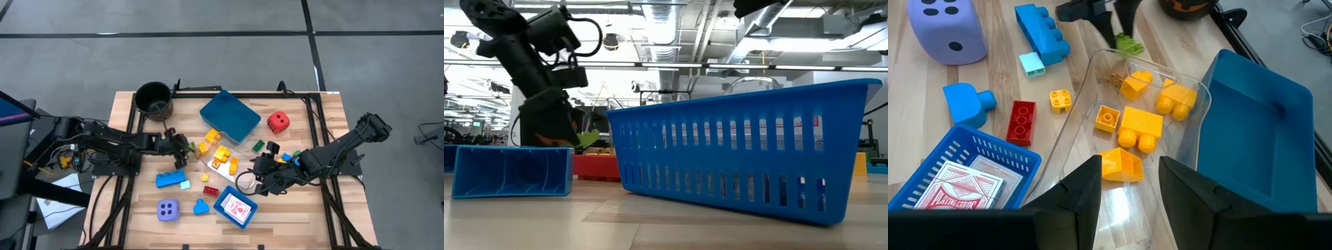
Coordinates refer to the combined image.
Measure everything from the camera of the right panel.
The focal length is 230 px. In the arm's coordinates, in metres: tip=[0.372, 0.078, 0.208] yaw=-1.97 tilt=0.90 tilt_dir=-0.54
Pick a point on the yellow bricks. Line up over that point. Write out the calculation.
Yellow bricks: at (1139, 125)
Spot straight below the gripper: (1089, 224)
Gap right in the picture ≈ 0.066 m
Gap up in the picture ≈ 0.137 m
Picture right, in the arm's axes = (cos(yaw), sin(yaw)) = (cos(-1.97), sin(-1.97)) = (-0.389, -0.921)
Picture up, in the arm's axes = (-sin(yaw), cos(yaw)) = (0.921, -0.389)
Move = gap right × picture right + gap up × picture up = 0.066 × (-0.389, -0.921) + 0.137 × (0.921, -0.389) = (0.101, -0.114) m
New position = tip + move = (0.372, 0.078) + (0.101, -0.114) = (0.473, -0.036) m
Length of the move = √(0.101² + (-0.114)²) = 0.152 m
Lined up before the move (within 0.02 m)? 0.152 ≥ 0.02, so no
